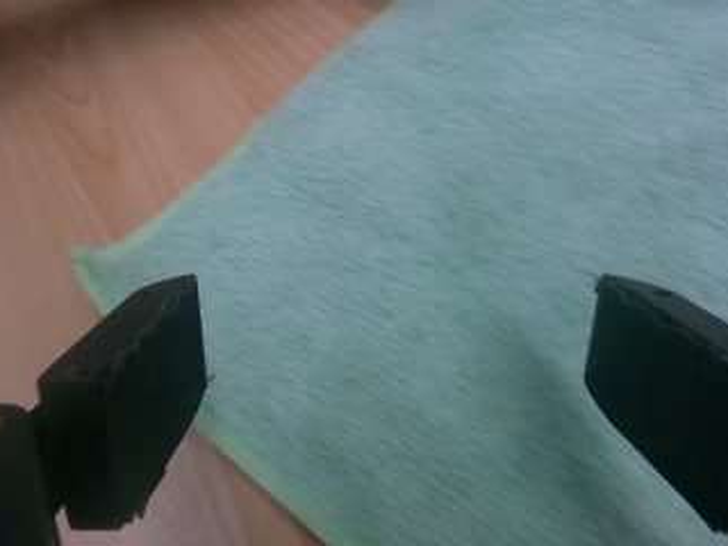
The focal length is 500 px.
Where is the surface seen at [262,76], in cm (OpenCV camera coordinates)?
(-3.9, -7.7, 19.1)

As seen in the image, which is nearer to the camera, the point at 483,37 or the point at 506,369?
the point at 506,369

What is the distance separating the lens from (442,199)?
153 mm

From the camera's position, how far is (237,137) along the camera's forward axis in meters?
0.176

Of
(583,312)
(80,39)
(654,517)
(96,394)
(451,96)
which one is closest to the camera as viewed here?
(96,394)

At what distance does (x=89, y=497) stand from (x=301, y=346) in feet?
0.243

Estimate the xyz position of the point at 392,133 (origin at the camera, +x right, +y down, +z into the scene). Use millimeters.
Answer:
(10, -48, 168)

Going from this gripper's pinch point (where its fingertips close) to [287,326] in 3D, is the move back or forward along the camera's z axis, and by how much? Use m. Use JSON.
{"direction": "forward", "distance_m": 0.025}

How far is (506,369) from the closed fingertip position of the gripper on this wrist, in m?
0.036

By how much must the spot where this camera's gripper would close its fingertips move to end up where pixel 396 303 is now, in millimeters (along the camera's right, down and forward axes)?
(3, 0, 25)

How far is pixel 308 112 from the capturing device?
7.02 inches

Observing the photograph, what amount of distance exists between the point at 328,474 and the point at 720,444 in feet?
0.263

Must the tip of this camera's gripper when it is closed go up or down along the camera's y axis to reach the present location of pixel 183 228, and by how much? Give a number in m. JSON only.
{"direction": "up", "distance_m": 0.023}

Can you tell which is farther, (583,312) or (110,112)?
(110,112)

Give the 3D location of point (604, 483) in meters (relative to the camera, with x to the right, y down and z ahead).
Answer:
(0.053, 0.047, 0.110)

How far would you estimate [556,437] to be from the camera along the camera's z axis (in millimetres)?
116

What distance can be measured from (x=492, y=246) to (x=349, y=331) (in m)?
0.048

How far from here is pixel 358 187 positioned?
159 mm

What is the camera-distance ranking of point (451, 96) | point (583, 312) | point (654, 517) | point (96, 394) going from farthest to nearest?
1. point (451, 96)
2. point (583, 312)
3. point (654, 517)
4. point (96, 394)

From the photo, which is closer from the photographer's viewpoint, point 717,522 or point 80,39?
point 717,522

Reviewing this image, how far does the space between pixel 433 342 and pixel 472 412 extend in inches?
0.80

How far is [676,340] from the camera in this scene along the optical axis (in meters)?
0.073

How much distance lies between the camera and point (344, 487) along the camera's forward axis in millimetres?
116

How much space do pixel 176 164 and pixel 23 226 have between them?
0.057m

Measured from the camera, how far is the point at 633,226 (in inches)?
5.53

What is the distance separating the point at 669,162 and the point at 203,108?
160 millimetres

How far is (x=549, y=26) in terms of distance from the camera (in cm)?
18.5
